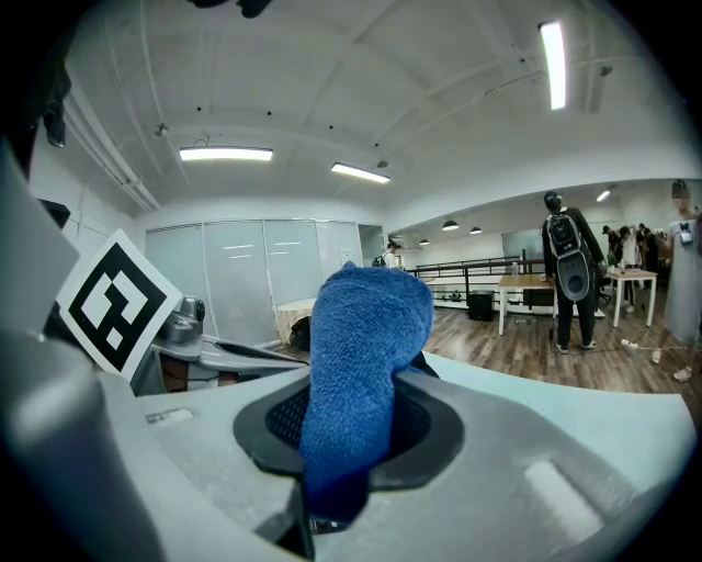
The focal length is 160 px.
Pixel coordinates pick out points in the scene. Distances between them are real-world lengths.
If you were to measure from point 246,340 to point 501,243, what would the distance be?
707.5 cm

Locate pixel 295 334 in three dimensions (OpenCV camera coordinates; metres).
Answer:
(-1.031, 0.937, 2.822)

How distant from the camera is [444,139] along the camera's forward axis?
2481 mm

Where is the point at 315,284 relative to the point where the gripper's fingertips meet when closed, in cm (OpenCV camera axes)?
(-74.8, 0.1, 317.0)

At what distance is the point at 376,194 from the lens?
425.5 centimetres

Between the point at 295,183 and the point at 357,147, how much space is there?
1.431 metres

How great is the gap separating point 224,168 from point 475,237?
22.855ft

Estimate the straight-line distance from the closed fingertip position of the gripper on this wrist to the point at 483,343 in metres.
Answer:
2.425

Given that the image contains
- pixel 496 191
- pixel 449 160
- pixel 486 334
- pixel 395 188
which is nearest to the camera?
pixel 486 334

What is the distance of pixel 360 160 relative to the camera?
305.8 cm

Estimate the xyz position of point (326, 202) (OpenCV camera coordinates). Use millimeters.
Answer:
(-590, -1768, 3444)

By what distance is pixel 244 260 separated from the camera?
2.560 m

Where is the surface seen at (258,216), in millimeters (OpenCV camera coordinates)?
(-1732, -1199, 2683)

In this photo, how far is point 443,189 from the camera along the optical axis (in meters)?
3.012

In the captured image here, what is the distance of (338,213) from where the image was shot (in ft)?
11.859

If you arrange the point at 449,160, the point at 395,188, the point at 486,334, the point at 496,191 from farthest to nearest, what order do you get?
the point at 395,188 → the point at 449,160 → the point at 496,191 → the point at 486,334

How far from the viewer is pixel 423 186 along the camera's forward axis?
332.9 cm

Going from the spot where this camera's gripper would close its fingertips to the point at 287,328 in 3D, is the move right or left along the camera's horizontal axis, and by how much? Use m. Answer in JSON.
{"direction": "left", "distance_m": 0.899}

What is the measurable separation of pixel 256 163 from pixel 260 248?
5.316ft

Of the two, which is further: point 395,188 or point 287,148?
point 395,188

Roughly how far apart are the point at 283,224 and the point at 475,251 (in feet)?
19.140

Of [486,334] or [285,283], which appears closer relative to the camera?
[486,334]

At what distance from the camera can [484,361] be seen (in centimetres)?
136.8

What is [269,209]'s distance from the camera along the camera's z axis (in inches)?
110.05

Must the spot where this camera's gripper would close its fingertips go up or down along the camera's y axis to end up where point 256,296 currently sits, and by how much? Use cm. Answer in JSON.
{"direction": "down", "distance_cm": 20.5}

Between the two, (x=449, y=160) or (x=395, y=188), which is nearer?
(x=449, y=160)

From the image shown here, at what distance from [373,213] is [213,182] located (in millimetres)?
3652
